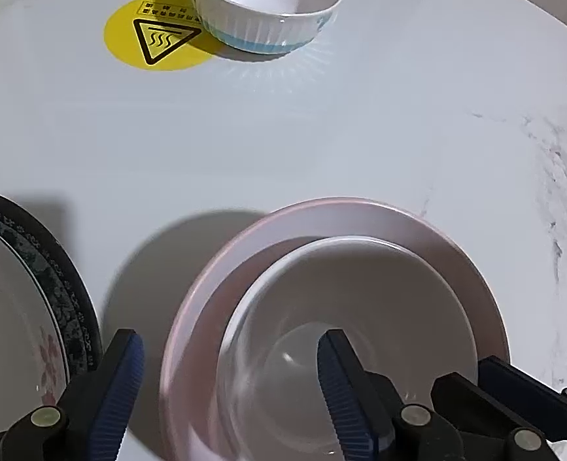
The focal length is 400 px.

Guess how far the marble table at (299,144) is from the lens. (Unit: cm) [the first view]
27.0 centimetres
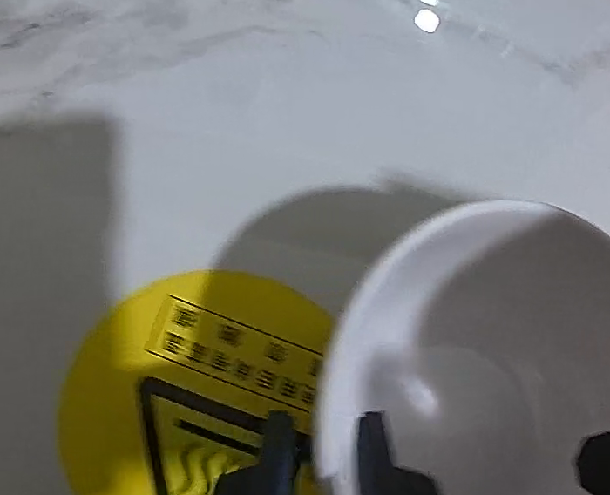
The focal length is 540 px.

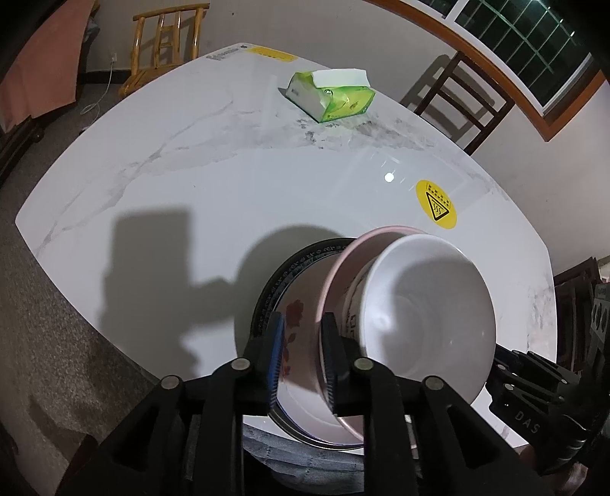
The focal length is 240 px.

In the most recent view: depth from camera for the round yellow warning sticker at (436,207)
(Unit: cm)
34.3 centimetres
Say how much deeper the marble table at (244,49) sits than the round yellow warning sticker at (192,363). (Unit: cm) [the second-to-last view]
4.9 centimetres
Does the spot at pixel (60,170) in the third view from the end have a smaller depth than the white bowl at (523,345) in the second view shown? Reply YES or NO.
NO
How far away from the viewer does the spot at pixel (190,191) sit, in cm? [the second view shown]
17.7 centimetres
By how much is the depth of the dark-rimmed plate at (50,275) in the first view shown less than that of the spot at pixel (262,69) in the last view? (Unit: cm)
20.7 centimetres
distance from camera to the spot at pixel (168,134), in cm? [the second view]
18.3 centimetres
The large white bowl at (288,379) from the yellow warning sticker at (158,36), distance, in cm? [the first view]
26.1 centimetres
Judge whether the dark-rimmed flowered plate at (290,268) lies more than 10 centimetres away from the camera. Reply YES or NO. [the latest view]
YES
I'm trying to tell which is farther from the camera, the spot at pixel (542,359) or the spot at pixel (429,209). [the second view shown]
the spot at pixel (429,209)
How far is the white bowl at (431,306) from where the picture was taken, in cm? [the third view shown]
15.5 centimetres
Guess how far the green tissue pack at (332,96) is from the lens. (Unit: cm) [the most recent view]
30.1 centimetres
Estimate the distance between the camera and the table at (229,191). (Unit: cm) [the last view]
24.6 centimetres
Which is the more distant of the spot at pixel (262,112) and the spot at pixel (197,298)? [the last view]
the spot at pixel (262,112)
